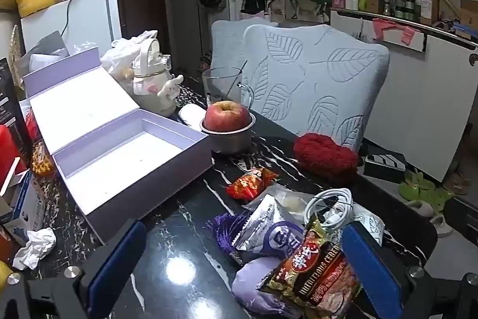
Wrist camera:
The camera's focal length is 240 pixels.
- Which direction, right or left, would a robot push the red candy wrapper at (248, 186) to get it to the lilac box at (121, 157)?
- Left
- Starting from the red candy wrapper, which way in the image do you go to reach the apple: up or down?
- Up
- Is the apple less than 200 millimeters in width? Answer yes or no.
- Yes
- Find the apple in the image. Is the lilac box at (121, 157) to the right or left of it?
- Left
